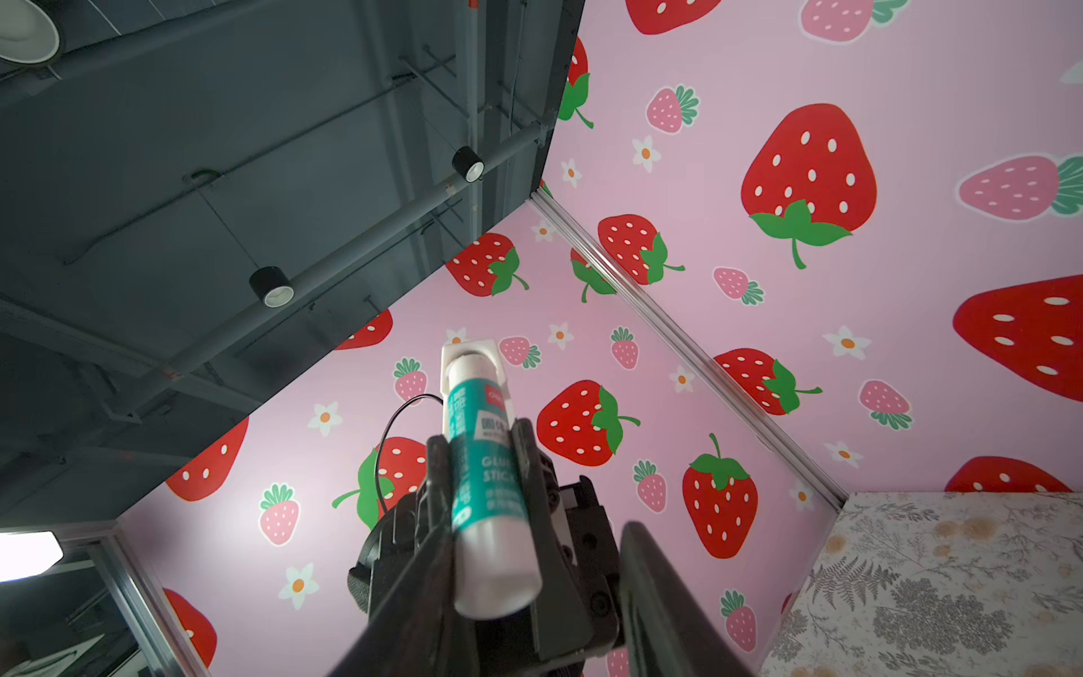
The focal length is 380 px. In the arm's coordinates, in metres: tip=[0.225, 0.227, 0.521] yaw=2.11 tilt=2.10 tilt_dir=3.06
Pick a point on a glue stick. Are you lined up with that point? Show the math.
Glue stick: pixel (498, 576)
Going straight down, the gripper lands at: (537, 548)
Offset right in the image ≈ -0.009 m
Offset up in the image ≈ -0.011 m
Image right, in the arm's axes = (cos(yaw), sin(yaw)) = (cos(2.11), sin(2.11)) = (-0.513, 0.858)
Image up, in the arm's axes = (-sin(yaw), cos(yaw)) = (-0.858, -0.513)
Move = offset right · image right + offset up · image up = -0.009 · (-0.513, 0.858) + (-0.011) · (-0.858, -0.513) = (0.014, -0.002) m
New position = tip + move = (0.225, 0.227) + (0.014, -0.002) = (0.239, 0.225) m
Length of the move = √(0.014² + (-0.002)²) = 0.014 m
Lined up (within 0.02 m)? 0.014 < 0.02, so yes
